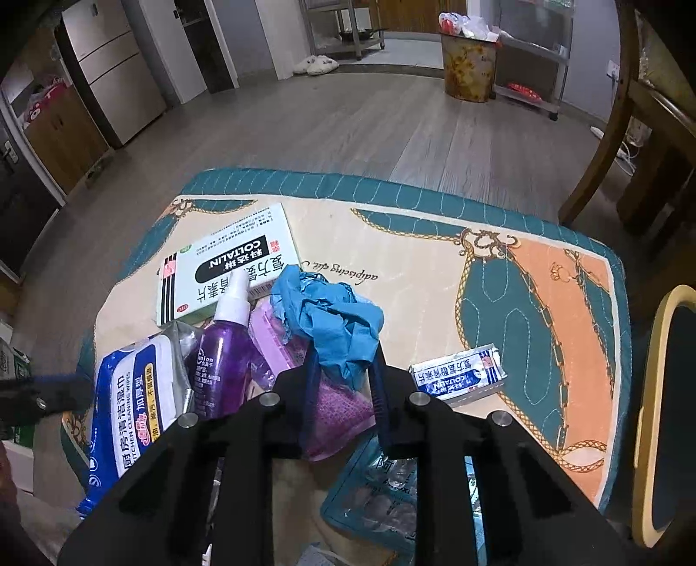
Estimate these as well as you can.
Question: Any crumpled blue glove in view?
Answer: Yes.

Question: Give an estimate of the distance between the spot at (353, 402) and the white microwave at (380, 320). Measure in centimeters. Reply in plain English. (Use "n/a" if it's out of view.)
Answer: n/a

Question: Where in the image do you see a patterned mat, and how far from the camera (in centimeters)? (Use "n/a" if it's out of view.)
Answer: (434, 244), 19 cm

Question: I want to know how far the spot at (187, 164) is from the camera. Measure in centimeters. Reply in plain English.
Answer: By my estimate, the spot at (187, 164) is 84 cm from the camera.

